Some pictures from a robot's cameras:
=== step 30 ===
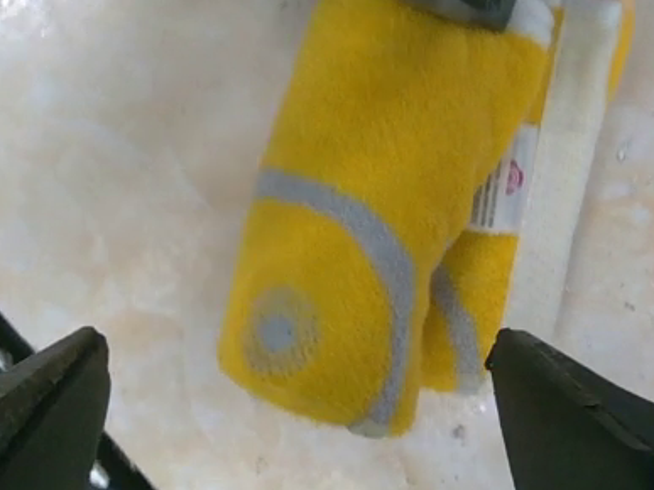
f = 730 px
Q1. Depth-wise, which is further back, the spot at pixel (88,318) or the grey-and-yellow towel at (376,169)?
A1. the spot at pixel (88,318)

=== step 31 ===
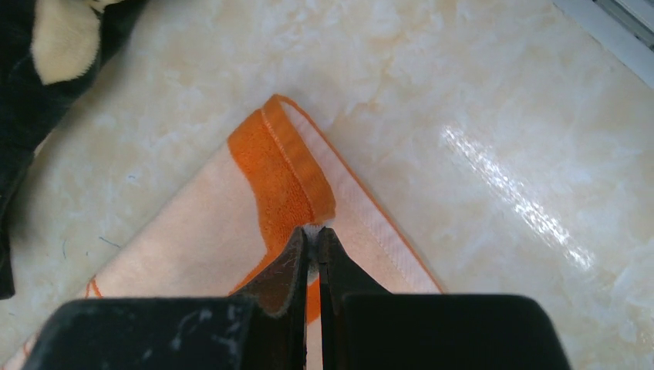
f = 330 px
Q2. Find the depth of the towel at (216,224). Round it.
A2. Maybe 0.26 meters.

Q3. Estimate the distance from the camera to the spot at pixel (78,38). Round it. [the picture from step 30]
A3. About 0.21 meters from the camera.

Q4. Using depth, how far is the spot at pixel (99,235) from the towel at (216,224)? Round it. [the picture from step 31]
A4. About 0.13 meters, straight-line.

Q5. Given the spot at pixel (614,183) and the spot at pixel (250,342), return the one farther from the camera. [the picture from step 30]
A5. The spot at pixel (614,183), I'd say.

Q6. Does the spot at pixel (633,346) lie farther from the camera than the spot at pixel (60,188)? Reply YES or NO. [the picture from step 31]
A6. NO.

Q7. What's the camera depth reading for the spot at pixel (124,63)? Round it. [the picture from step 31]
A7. I'd say 0.29 meters.

